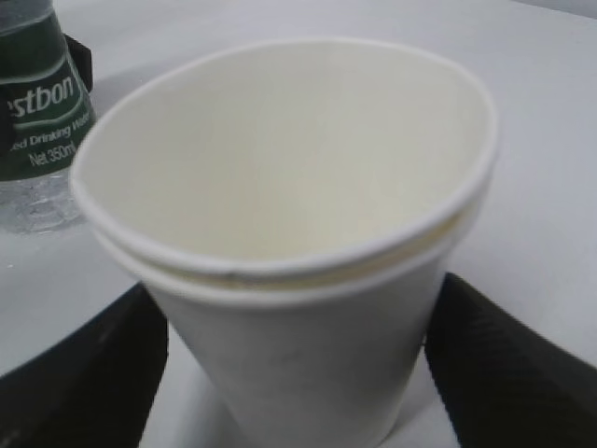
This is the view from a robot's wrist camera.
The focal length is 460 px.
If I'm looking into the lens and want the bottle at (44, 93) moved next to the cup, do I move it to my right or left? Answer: left
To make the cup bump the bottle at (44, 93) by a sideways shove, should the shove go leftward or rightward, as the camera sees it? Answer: leftward
